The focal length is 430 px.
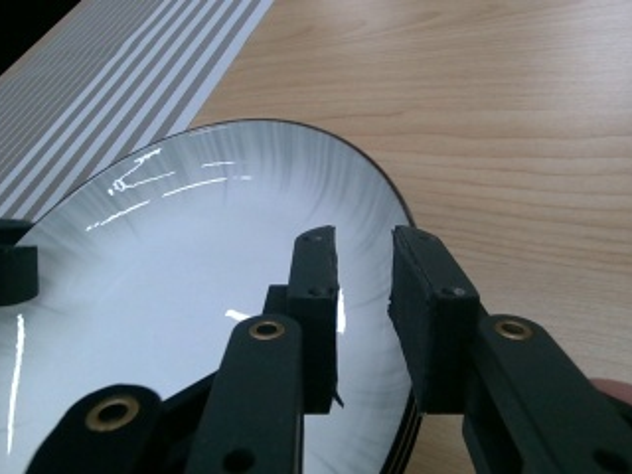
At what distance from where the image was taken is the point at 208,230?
19.1 cm

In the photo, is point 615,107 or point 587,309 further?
point 615,107

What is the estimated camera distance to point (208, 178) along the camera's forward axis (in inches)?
7.56

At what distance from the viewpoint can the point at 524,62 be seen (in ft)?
0.717

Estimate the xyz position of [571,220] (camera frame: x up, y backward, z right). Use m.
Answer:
(0.006, -0.161, 0.098)

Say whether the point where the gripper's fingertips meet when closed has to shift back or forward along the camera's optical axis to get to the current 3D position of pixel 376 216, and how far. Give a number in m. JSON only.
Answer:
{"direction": "forward", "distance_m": 0.020}

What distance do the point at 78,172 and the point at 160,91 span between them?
86 millimetres

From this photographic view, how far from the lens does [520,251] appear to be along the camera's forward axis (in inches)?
6.33

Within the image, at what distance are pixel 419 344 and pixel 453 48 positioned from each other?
22.0 centimetres

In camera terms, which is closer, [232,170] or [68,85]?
[232,170]

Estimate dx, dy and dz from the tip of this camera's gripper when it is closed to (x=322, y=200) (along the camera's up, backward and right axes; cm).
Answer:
(2.0, -5.1, -1.0)

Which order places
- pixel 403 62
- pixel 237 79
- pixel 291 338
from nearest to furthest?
pixel 291 338
pixel 403 62
pixel 237 79

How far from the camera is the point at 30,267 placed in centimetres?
17.5

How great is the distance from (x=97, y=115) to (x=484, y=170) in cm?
29.9

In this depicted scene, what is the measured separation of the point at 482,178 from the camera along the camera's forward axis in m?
0.186

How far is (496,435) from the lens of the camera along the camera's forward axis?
6.5cm

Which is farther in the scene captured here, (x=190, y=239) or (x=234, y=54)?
(x=234, y=54)

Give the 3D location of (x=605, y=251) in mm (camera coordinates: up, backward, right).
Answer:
(-5, -150, 104)

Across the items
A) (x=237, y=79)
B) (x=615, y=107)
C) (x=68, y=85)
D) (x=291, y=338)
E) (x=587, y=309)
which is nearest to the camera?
(x=291, y=338)

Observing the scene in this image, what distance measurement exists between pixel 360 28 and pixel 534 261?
0.207 m

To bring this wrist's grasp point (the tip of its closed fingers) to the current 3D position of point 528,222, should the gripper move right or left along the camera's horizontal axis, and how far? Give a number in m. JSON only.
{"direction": "right", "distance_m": 0.072}

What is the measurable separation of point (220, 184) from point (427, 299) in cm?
13.7

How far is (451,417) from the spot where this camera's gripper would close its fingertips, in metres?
0.066

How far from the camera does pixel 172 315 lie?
0.182 m

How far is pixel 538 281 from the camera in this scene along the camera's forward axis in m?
0.152

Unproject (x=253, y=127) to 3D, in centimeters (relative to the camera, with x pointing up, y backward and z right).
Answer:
(4.5, -17.8, -2.6)

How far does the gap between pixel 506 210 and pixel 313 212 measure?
0.079 meters
